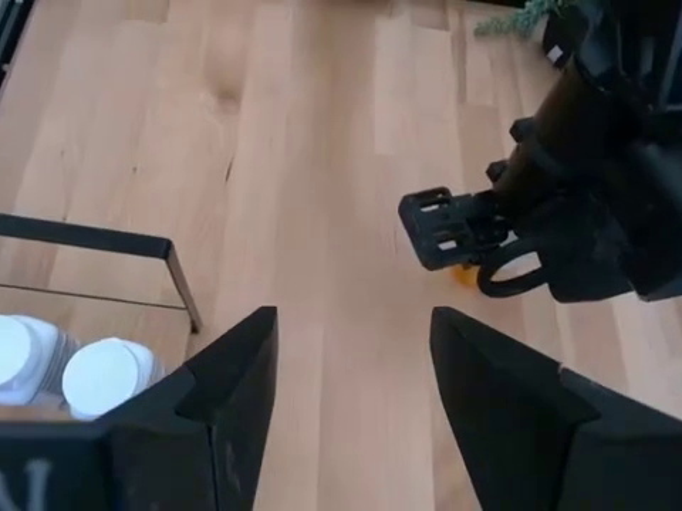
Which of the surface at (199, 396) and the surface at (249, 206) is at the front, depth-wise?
The surface at (199, 396) sits closer.
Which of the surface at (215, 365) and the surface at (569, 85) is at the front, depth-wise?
The surface at (215, 365) sits closer.
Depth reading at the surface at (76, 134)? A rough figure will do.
About 43 cm.
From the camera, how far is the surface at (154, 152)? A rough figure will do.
About 43 cm from the camera.
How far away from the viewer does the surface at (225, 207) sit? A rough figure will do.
Somewhere near 43 cm.
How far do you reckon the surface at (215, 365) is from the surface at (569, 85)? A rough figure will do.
Around 24 cm, point to point.
